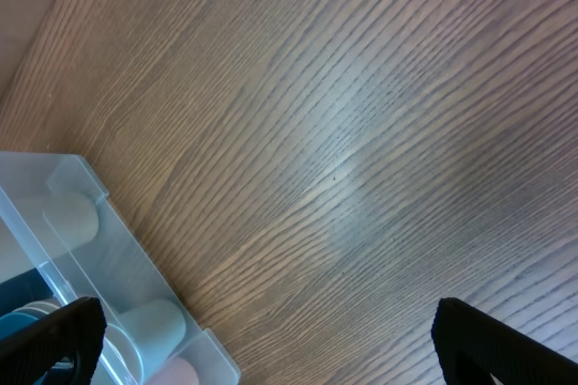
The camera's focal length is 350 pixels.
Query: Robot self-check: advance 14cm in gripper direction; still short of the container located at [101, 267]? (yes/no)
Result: Yes.
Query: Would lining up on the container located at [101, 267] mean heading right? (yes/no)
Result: No.
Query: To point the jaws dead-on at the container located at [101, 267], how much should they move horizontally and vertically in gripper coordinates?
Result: Left by 17.5cm, down by 15.7cm.
